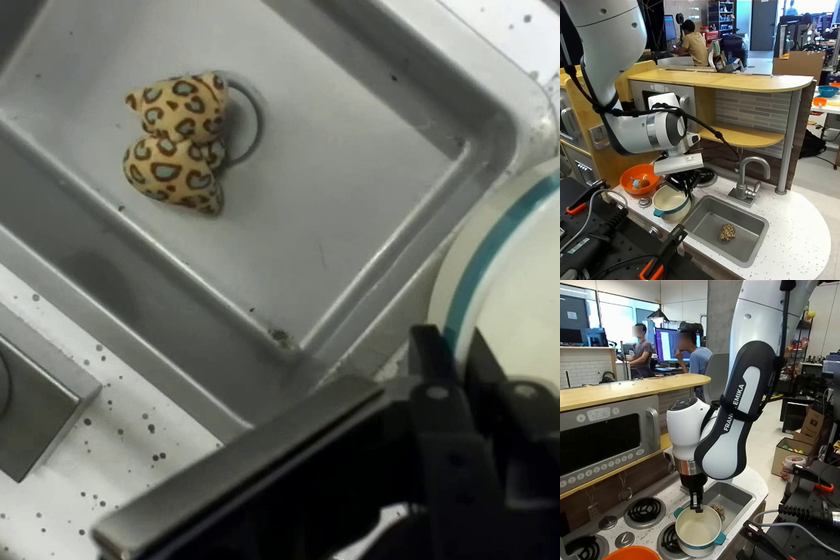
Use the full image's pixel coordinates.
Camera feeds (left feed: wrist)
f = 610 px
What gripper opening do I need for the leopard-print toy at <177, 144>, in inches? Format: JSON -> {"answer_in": 1.6}
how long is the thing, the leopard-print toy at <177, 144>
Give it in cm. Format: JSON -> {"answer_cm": 6.0}
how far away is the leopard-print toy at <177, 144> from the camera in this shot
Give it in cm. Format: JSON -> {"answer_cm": 28.7}
